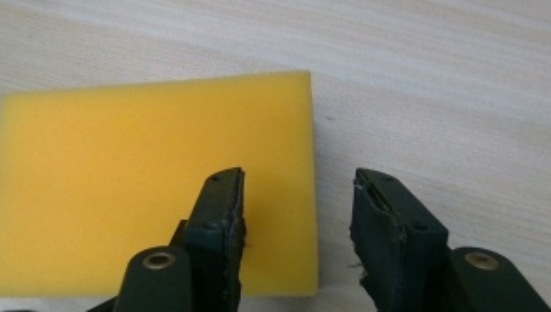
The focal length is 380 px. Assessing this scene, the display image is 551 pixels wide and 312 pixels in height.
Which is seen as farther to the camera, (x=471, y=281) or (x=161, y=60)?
(x=161, y=60)

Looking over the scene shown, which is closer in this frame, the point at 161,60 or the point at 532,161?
the point at 532,161

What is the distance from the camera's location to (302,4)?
6.64 inches

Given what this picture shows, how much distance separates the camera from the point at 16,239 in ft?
0.39

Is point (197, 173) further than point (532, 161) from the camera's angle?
No

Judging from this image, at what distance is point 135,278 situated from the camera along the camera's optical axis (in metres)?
0.06

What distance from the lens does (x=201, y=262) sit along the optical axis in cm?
7.1

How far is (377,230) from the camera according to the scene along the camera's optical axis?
0.276 feet

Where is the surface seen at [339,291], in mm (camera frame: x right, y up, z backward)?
(22, -48, -132)

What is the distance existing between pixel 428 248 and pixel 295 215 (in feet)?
0.16

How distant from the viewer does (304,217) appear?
0.377ft

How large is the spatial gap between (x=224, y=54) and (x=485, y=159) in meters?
0.11

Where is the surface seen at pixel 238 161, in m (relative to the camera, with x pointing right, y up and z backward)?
(-0.012, -0.002, -0.118)

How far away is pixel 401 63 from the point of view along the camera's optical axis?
0.508 feet

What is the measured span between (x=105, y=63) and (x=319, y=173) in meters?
0.11

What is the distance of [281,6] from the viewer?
0.557 feet

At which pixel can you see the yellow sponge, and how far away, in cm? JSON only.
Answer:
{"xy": [140, 183], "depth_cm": 12.0}
